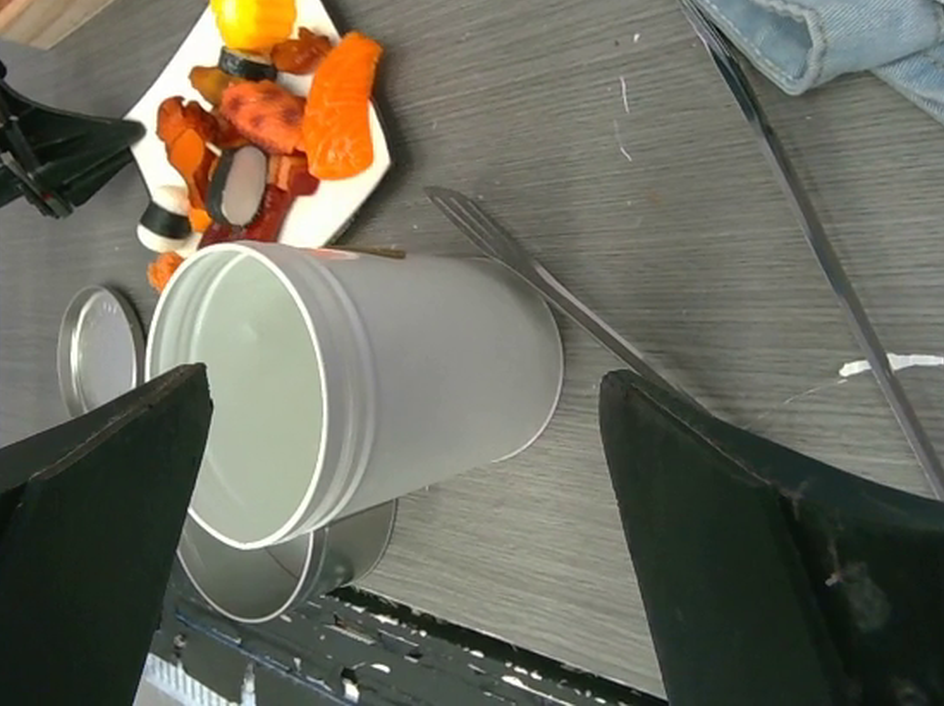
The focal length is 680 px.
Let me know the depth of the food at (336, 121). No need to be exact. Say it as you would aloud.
Thirty-six centimetres.
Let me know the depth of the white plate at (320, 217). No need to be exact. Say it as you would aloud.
Forty centimetres.
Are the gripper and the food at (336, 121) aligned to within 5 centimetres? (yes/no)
No.
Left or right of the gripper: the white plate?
Left.
